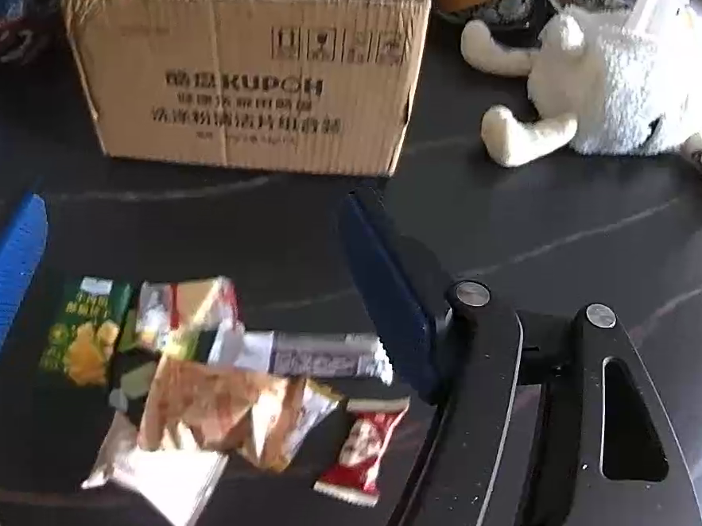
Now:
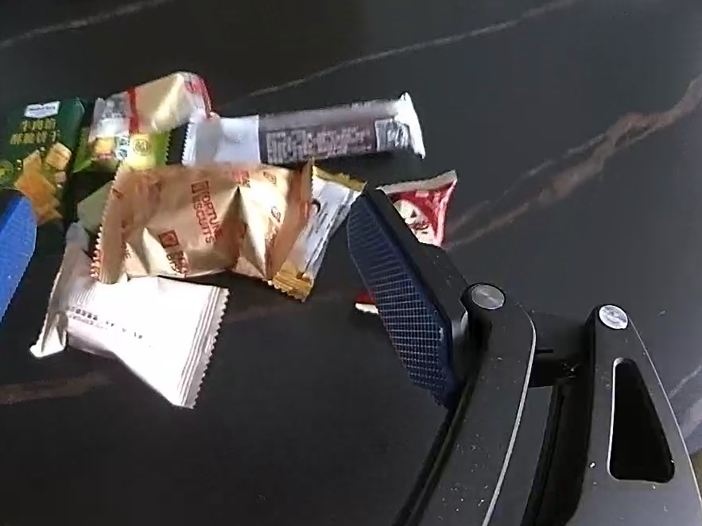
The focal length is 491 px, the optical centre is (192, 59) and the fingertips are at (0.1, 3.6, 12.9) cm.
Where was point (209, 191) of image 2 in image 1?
[230, 400]
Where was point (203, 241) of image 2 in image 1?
[220, 434]
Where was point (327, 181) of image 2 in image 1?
[315, 392]
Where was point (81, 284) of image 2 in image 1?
[124, 445]
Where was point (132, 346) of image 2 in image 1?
[153, 490]
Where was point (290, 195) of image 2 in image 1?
[285, 402]
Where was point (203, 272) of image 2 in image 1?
[215, 449]
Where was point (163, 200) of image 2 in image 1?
[194, 400]
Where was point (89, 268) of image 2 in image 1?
[132, 436]
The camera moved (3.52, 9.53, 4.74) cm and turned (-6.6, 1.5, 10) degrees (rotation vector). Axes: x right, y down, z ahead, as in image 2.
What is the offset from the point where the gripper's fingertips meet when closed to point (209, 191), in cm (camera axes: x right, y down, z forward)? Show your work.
In image 1: (230, 400)
Lens distortion: too large to triangulate
Depth by eye ≈ 17.3 cm
Right of the camera = (x - centre x) × depth / focal length = (209 - 192) × 17.3 / 491 = 0.6 cm
Down from the camera = (y - centre y) × depth / focal length = (191 - 59) × 17.3 / 491 = 4.7 cm
Offset = (right, down, depth) - fingertips = (0.6, 4.7, 17.3) - (0.1, 3.6, 12.9) = (0.5, 1.1, 4.4) cm
Is that point where the fingertips would close? no
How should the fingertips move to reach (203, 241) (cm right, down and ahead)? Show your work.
In image 1: (220, 434)
Lens distortion: too large to triangulate
Depth by eye ≈ 16.6 cm
Right of the camera ≈ 0.4 cm
Down from the camera ≈ 6.5 cm
Offset = (right, down, depth) - fingertips = (0.4, 6.5, 16.6) - (0.1, 3.6, 12.9) = (0.3, 2.9, 3.7) cm
Is that point where the fingertips would close? no
